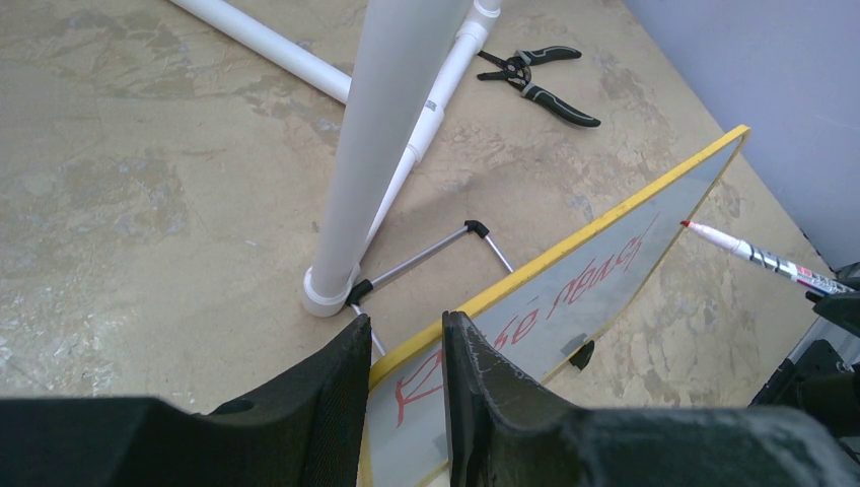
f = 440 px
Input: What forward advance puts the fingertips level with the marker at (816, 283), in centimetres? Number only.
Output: 6.8
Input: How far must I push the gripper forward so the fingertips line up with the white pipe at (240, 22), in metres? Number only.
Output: 0.336
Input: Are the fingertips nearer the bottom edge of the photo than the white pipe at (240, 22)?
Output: yes
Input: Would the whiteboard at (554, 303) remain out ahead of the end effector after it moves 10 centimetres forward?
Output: no
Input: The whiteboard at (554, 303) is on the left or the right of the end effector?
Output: right
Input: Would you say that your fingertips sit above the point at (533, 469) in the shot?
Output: yes
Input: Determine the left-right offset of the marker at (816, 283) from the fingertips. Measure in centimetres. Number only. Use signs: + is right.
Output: 22.7
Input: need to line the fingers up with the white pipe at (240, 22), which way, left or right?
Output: left
